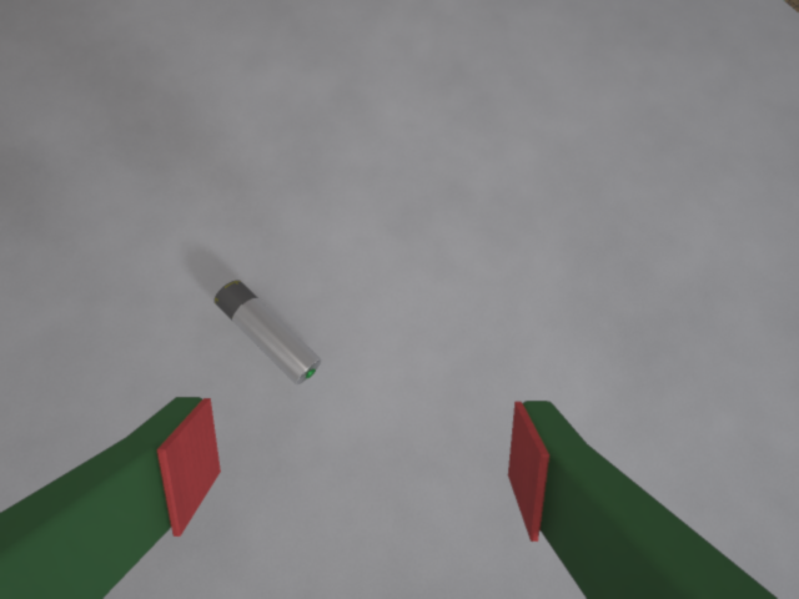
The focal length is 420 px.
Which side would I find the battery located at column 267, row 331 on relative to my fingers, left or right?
Left

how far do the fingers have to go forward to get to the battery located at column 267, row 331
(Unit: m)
~0.063 m

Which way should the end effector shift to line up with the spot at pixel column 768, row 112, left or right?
Right

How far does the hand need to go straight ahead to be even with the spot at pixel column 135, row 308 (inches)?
~3.1 in

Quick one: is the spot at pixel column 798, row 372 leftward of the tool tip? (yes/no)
No

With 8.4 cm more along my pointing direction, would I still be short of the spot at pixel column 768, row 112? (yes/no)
Yes

